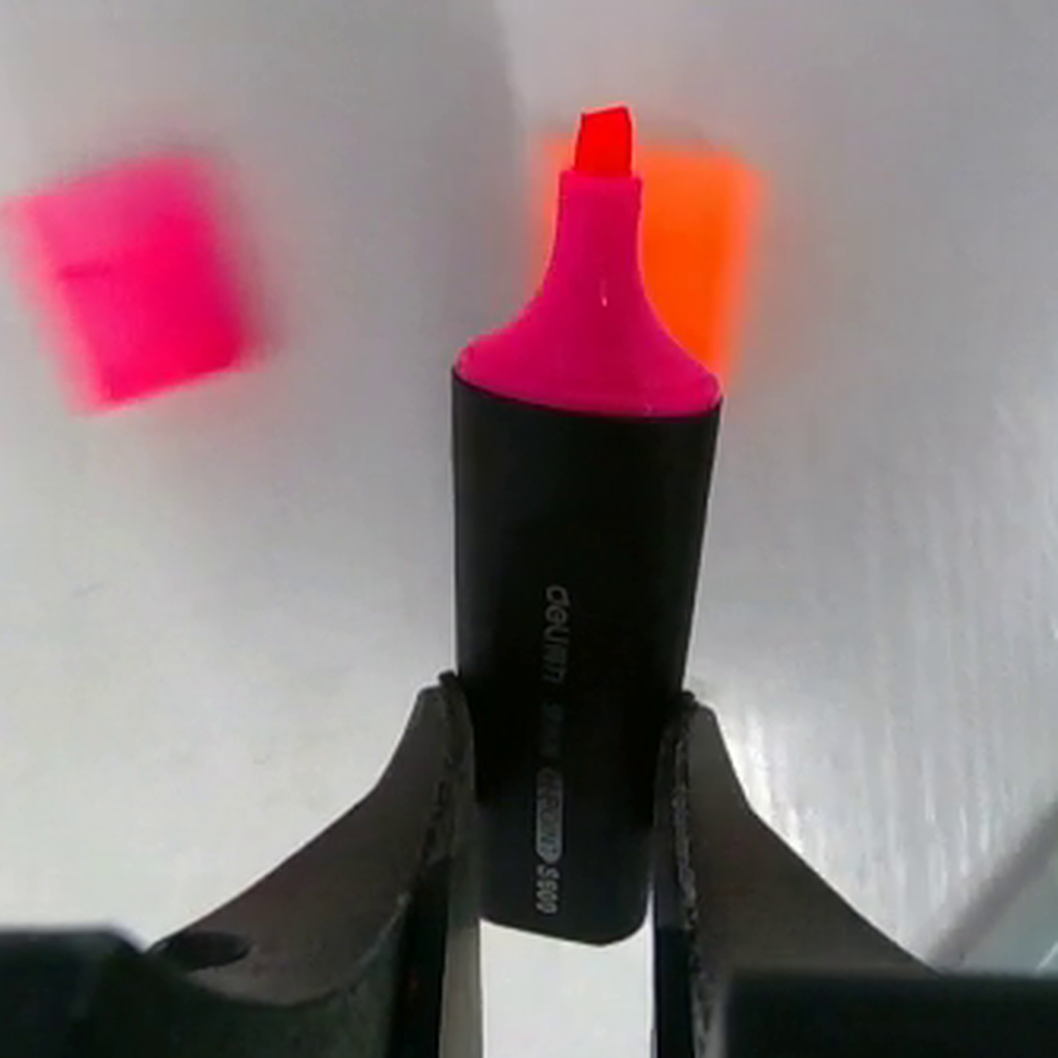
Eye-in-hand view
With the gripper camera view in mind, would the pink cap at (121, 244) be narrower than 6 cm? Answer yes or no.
Yes.

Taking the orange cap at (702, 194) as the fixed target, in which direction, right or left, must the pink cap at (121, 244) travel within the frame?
Right.

